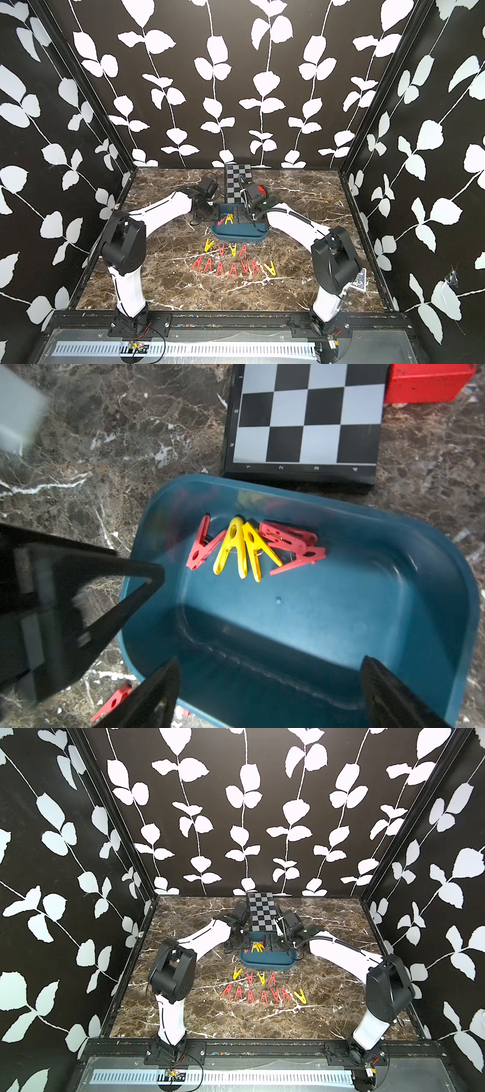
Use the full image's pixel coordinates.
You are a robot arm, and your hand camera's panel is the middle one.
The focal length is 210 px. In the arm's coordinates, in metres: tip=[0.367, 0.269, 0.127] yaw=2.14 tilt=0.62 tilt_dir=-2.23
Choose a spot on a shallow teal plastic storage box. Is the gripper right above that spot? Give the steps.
Shallow teal plastic storage box: pixel (471, 603)
Where the gripper would land: (294, 620)
Error right in the picture ~ 0.108 m
Error up in the picture ~ 0.026 m
Picture right, in the arm's axes = (cos(yaw), sin(yaw)) = (cos(2.14), sin(2.14)) = (-0.539, 0.842)
Picture up, in the arm's axes = (-sin(yaw), cos(yaw)) = (-0.842, -0.539)
Move = error right * picture right + error up * picture up = 0.108 * (-0.539, 0.842) + 0.026 * (-0.842, -0.539) = (-0.080, 0.077) m
Target = tip + move = (0.367, 0.269) + (-0.080, 0.077) = (0.287, 0.346) m
Length of the move = sqrt((-0.080)**2 + 0.077**2) = 0.111 m
Lined up (within 0.02 m)? 0.111 >= 0.02, so no
